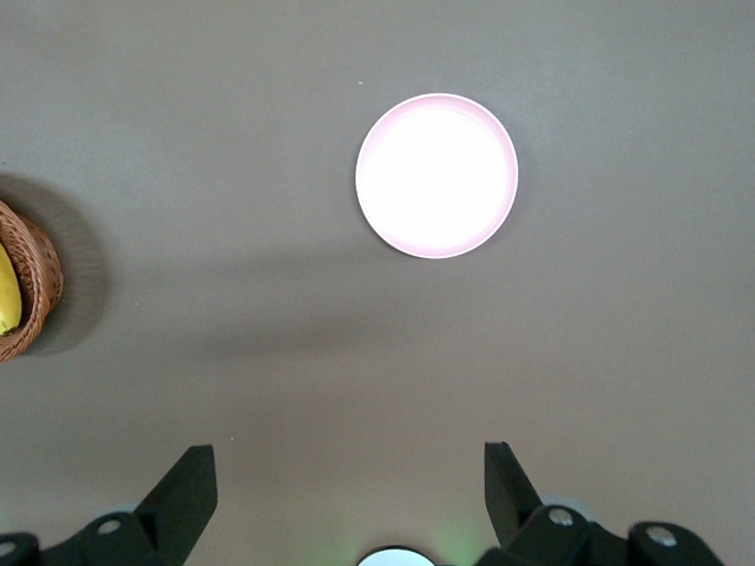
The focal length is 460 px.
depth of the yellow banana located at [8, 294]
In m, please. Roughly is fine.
0.58 m
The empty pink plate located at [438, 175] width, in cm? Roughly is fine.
20 cm
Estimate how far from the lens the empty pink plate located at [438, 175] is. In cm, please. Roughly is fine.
57 cm
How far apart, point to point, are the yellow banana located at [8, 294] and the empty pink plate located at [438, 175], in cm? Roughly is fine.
57 cm
